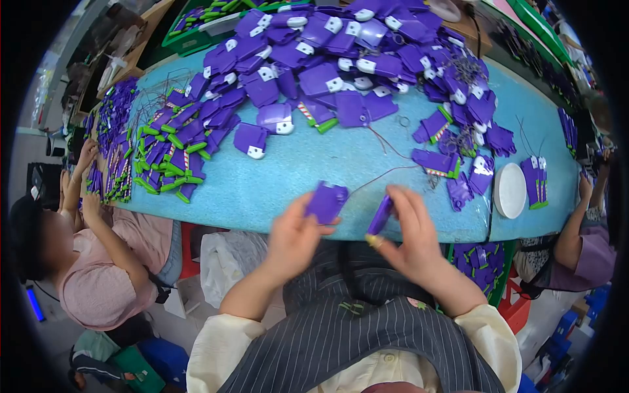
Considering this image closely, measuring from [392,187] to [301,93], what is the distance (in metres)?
0.21

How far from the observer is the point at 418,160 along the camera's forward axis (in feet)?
0.95

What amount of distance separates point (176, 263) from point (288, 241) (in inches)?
24.75

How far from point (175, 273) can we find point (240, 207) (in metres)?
0.55

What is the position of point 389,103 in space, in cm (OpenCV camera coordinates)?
(12.0, -15.9, 28.9)

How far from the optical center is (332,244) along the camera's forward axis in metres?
0.45

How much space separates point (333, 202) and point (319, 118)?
13.5 cm

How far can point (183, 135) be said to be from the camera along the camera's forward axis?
0.908ft

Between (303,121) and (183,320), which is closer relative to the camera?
(303,121)

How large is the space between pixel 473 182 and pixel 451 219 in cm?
8.0

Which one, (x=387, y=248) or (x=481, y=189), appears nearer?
(x=387, y=248)

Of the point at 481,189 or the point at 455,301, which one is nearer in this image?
the point at 455,301

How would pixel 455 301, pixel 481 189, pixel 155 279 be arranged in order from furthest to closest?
pixel 155 279, pixel 481 189, pixel 455 301

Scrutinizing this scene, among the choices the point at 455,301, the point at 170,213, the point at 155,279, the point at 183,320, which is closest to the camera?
the point at 455,301

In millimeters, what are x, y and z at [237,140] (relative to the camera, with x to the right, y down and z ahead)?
(-134, -100, 310)

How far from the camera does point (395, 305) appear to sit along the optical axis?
226 mm

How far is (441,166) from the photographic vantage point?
0.28 meters

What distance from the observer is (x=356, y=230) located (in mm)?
314

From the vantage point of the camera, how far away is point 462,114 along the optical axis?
0.856ft

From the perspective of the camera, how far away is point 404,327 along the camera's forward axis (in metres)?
0.20

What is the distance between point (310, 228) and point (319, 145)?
0.442 feet

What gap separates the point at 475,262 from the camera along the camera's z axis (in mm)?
534

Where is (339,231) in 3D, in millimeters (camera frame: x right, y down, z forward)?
(35, 50, 310)
